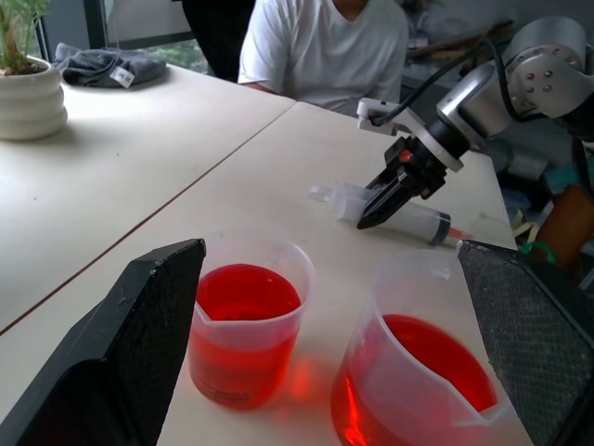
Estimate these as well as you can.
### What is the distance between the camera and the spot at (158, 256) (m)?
Its depth is about 0.081 m.

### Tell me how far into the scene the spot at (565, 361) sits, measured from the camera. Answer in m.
0.062 m.

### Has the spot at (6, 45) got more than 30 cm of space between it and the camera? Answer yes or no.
yes

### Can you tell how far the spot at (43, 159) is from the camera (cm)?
I'd estimate 41.4 cm.

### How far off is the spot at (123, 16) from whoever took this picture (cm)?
The camera is 107.5 cm from the spot at (123, 16).

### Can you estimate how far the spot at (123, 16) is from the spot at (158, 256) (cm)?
I'd say 127.6 cm.

